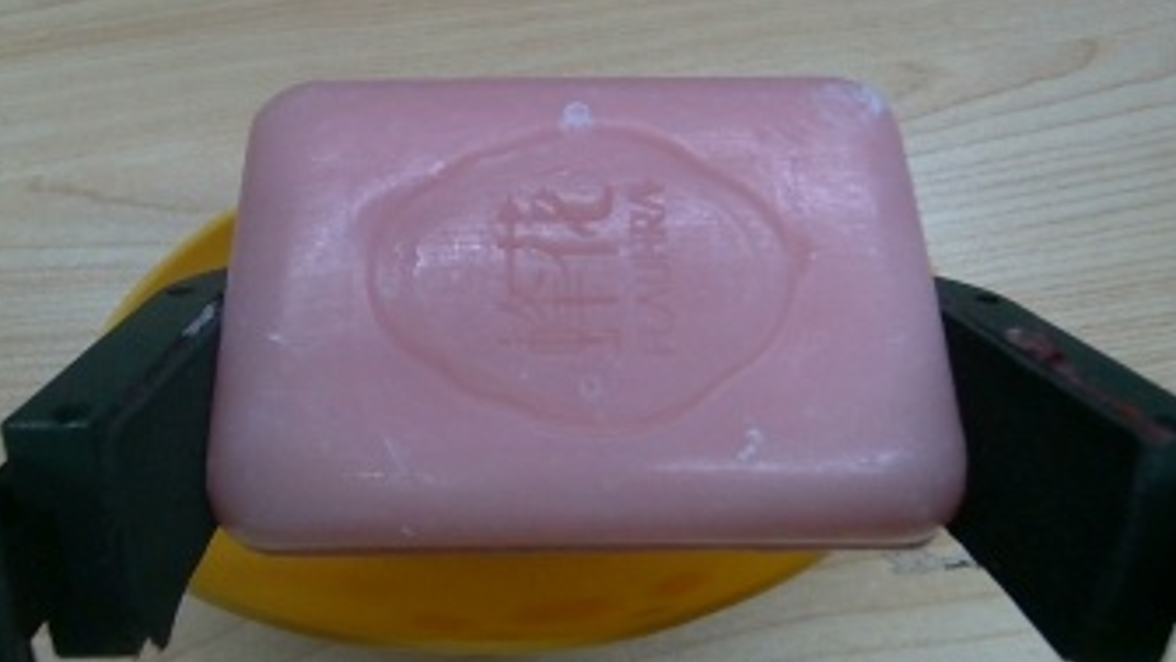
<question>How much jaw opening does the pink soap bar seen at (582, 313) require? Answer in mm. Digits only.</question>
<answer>49</answer>
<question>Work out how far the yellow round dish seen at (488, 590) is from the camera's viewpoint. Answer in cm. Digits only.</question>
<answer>10.1</answer>
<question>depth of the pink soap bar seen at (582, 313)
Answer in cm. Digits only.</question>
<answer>7.6</answer>
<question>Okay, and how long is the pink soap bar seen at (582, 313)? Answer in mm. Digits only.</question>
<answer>74</answer>
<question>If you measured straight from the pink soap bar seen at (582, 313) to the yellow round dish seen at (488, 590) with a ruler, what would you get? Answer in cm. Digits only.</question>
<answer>4.7</answer>
